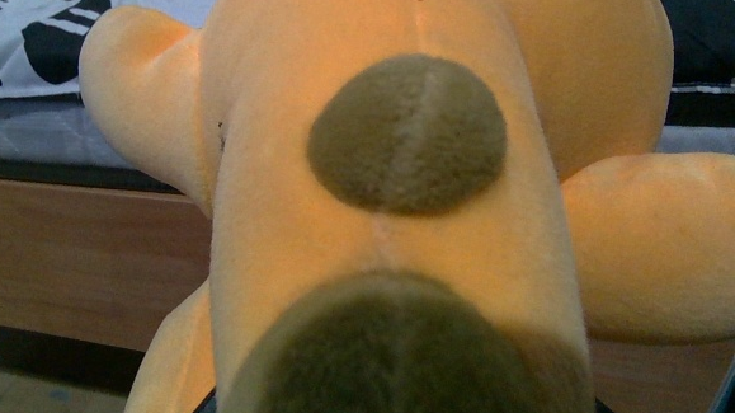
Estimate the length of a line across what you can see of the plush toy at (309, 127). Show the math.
Physical span ≈ 14.4 cm
Edge pixels: (103, 130), (662, 124)
Apparent span = √((662 − 103)² + (130 − 124)²) = 559 px
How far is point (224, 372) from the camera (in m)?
0.062
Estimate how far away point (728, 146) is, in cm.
25.9
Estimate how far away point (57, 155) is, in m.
0.384
